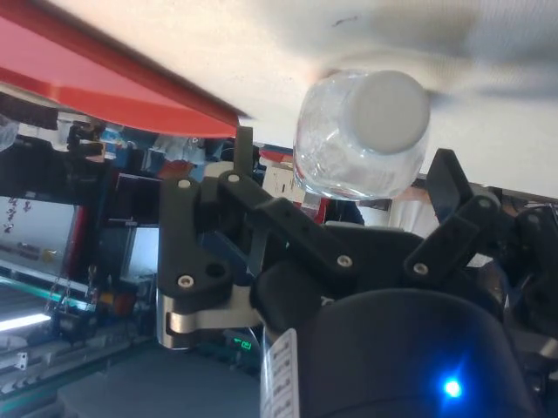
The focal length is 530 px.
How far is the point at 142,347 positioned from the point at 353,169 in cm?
451.2

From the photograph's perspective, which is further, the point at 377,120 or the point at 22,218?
the point at 22,218

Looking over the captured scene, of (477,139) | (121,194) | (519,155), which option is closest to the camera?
(477,139)

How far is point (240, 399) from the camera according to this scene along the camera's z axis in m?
4.25

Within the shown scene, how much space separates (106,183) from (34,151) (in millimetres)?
471

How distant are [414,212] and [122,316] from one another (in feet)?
10.47

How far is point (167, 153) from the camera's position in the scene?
2203 mm

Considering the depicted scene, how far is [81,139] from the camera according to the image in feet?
7.56

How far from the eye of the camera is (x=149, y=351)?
4572 mm

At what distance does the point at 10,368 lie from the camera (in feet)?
10.67

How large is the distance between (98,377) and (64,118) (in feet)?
7.87

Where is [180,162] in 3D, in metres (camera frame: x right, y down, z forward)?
(-0.645, -0.360, 3.402)

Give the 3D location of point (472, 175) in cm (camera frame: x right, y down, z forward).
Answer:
(22.2, -5.0, 61.7)

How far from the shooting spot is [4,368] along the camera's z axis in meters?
3.22

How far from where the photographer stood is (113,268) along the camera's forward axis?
4873 mm

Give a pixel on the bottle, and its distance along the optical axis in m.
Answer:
(365, 138), 0.201 m

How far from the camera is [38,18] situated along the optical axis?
269 millimetres

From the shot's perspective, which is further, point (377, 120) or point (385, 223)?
point (385, 223)
